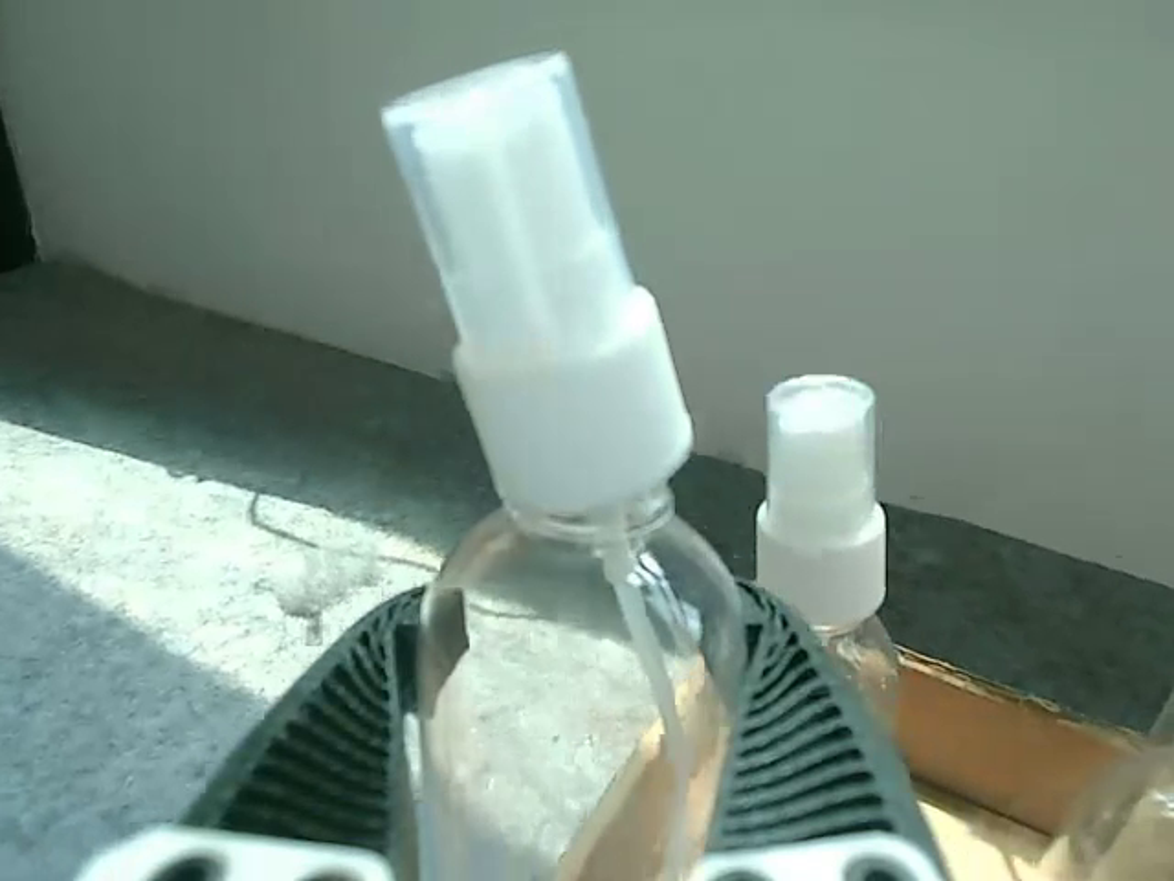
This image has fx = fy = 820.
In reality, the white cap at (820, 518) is eighteen millimetres wide.
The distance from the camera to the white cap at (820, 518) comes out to one hundred thirty-four millimetres.
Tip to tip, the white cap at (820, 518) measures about forty-three millimetres.
